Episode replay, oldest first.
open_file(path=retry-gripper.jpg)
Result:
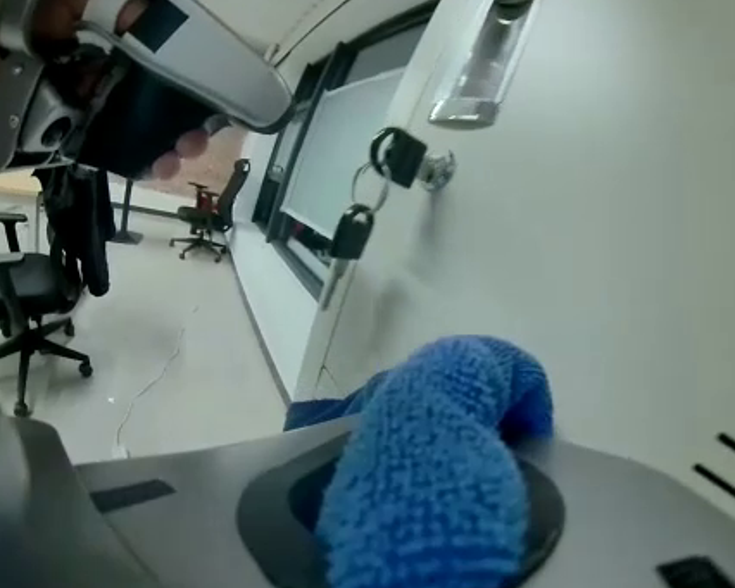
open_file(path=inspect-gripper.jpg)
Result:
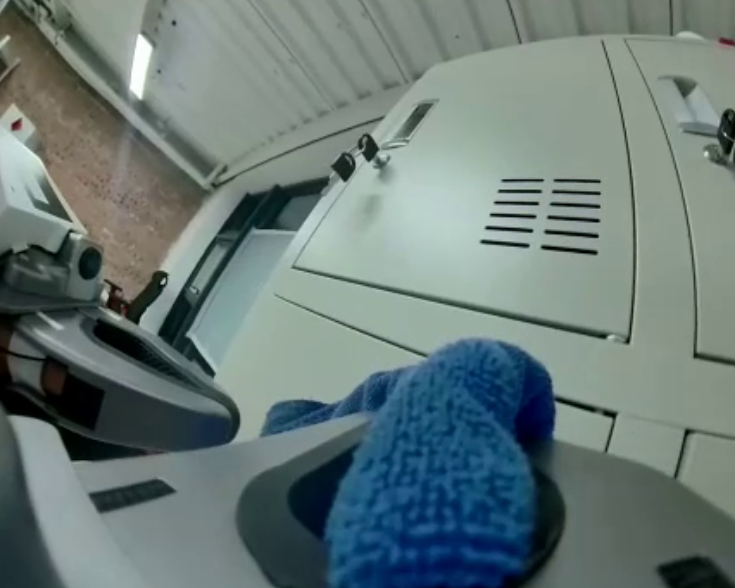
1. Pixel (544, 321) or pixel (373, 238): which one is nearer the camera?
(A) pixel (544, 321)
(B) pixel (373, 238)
A
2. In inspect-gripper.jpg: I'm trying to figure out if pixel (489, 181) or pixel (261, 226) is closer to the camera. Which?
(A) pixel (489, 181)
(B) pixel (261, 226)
A
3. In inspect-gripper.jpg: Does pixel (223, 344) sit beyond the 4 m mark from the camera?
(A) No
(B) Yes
A
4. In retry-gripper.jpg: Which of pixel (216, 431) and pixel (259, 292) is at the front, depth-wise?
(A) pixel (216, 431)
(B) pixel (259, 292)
A
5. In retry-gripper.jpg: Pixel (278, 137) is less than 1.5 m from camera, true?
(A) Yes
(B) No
B
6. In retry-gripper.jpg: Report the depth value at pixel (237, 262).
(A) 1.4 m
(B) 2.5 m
B
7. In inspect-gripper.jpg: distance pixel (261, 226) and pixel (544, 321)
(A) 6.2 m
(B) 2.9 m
B
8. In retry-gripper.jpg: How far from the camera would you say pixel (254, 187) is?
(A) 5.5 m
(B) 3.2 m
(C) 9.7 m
B
